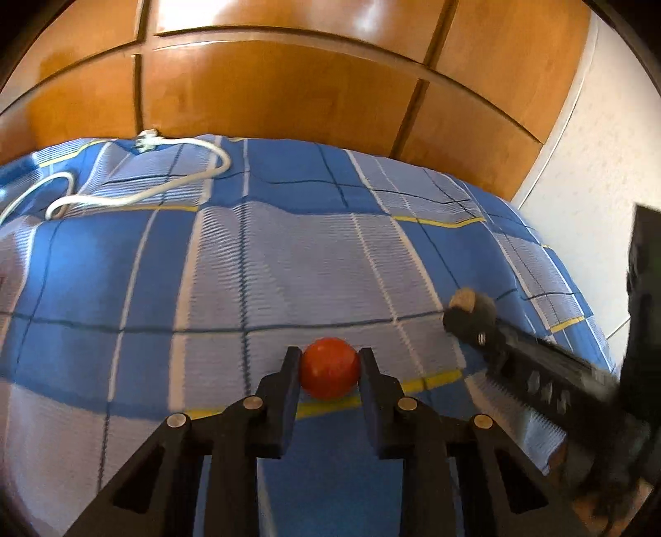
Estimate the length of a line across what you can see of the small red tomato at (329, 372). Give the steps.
Actual span ≈ 2.9 cm
Edge pixels: (329, 337), (329, 400)
Span in the image = 400 - 337 = 63 px
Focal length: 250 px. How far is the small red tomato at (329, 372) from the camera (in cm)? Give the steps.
Depth = focal length · actual span / span in the image = 250 · 2.9 / 63 = 11.5 cm
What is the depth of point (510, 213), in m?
0.37
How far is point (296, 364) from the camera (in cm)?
10.5
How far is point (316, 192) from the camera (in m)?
0.23
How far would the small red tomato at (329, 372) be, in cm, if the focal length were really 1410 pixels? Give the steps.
Depth = focal length · actual span / span in the image = 1410 · 2.9 / 63 = 64.9 cm
